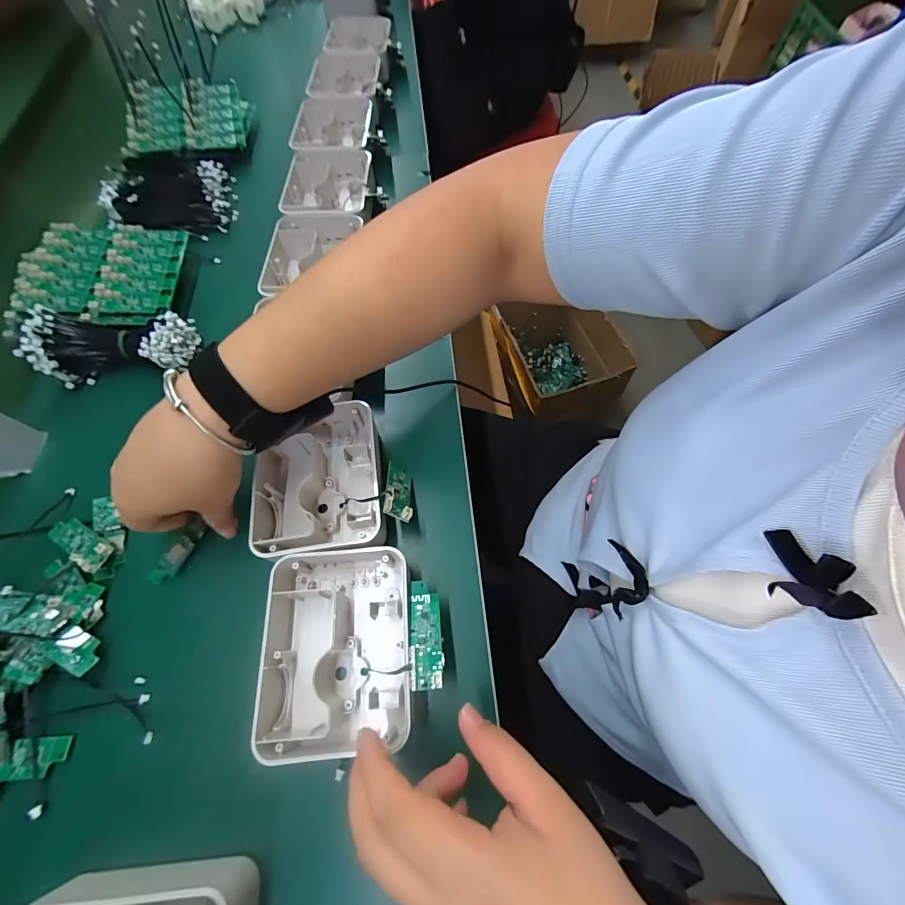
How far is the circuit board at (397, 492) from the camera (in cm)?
33.6
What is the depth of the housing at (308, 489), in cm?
34.5
